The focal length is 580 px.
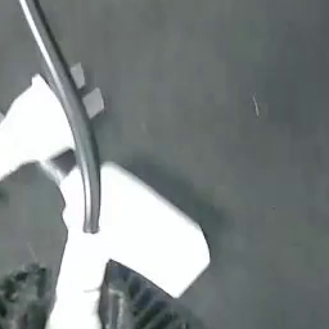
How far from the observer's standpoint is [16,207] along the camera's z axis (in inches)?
9.09

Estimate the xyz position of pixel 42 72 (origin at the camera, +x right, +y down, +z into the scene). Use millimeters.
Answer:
(-46, -35, 219)

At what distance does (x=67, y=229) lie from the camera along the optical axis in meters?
0.231

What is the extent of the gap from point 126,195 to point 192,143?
1.37 inches

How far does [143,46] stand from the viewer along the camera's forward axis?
217 millimetres

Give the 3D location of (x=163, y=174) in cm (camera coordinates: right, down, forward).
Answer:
(0.0, 0.4, 22.8)

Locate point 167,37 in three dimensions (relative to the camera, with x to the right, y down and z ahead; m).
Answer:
(0.001, -0.046, 0.217)

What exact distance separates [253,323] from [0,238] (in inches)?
4.34

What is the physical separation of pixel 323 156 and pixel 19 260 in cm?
12.7

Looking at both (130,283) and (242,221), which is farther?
(242,221)

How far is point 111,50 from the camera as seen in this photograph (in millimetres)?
218

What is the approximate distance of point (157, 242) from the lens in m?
0.213

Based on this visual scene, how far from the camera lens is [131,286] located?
0.393 ft

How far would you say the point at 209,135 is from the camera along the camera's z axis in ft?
0.738

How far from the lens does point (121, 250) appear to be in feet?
0.703

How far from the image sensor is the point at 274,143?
226 millimetres

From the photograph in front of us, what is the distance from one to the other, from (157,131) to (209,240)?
0.049 metres

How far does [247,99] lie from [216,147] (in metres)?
0.021

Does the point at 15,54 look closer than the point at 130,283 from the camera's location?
No
